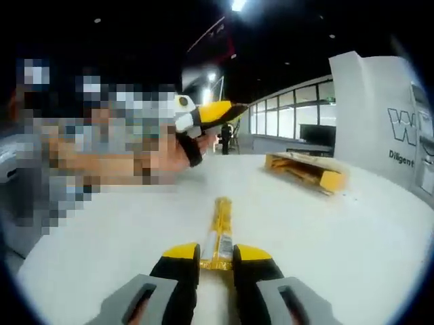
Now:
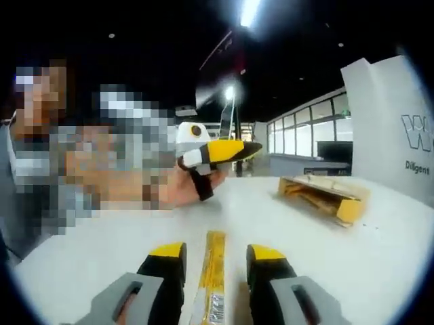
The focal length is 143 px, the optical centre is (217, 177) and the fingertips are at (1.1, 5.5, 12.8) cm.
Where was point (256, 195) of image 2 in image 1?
[244, 169]
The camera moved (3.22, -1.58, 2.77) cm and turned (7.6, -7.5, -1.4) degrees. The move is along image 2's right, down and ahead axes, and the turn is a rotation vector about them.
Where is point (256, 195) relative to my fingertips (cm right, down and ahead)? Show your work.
Same point in image 1: (244, 169)
Lens distortion: small
With the camera's turn undone = (244, 169) rotated by (-7.6, 7.5, 1.4) degrees = (264, 189)
Disparity in x = 264 - 256 = 8 px, too small to triangulate
Depth ≈ 37.7 cm
Right of the camera ≈ 10.7 cm
Down from the camera ≈ 4.8 cm
From the fingertips = (right, down, depth) - fingertips = (10.7, 4.8, 37.7) - (1.1, 5.5, 12.8) = (9.6, -0.7, 24.9) cm
Would closing now pinch that exact spot? no
